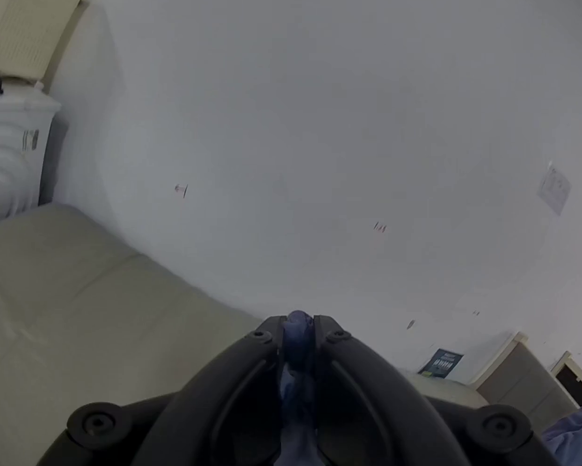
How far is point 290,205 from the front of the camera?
0.833 m

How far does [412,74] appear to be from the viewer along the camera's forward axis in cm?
67.6

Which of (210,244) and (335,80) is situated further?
(210,244)

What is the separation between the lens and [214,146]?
0.797 meters

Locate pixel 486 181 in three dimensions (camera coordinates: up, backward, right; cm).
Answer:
(16.2, -75.2, 68.5)

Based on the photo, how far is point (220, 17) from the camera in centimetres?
66.4

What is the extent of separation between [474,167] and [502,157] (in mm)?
137

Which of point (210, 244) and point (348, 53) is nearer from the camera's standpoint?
point (348, 53)

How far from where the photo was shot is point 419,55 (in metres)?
0.653

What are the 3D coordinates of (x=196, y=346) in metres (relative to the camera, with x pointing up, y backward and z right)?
(-0.306, -0.645, -0.251)

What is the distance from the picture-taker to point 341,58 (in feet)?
2.246

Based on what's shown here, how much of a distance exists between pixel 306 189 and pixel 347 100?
304 millimetres

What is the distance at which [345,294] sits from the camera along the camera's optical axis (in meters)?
0.912

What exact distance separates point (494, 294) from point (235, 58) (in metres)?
1.324

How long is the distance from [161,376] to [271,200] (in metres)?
0.589

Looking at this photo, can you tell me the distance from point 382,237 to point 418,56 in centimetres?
61.1

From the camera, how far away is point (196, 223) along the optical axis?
2.884ft

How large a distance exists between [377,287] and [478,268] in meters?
0.415

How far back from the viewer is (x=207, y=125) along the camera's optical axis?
0.779m

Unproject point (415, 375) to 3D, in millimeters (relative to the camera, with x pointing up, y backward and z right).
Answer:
(-636, -982, 528)

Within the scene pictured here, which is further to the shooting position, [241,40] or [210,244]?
[210,244]
